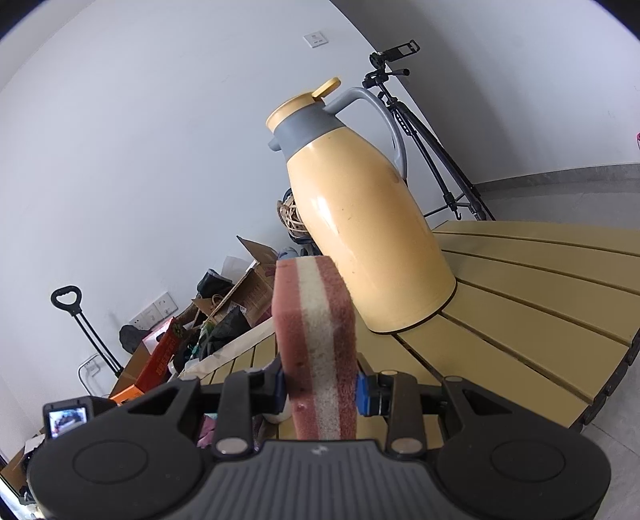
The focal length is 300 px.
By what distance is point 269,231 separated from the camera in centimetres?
117.2

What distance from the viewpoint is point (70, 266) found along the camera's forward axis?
105.7 centimetres

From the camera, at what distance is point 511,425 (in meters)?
0.06

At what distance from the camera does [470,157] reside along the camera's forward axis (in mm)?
2209

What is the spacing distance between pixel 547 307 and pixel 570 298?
0.03 meters

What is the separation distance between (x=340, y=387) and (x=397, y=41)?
8.951 ft

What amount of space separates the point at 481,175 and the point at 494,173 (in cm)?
16.3

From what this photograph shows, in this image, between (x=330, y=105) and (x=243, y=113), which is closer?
(x=330, y=105)

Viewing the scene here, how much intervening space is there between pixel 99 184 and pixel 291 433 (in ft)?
4.53

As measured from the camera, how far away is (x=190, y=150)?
1.07 m

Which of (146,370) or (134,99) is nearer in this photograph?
(146,370)

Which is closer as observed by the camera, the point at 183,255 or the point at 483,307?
the point at 483,307

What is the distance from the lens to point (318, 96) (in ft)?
1.02

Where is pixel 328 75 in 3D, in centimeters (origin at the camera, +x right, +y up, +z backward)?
(3.2, 95.9, -108.8)

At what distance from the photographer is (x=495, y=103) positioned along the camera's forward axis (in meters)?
1.63

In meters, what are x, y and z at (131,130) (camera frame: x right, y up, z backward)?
(-0.857, 0.712, -1.001)

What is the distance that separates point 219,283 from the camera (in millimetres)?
1028

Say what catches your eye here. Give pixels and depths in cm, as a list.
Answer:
- yellow jug (360, 224): 32.2 cm
- sponge (316, 344): 10.6 cm
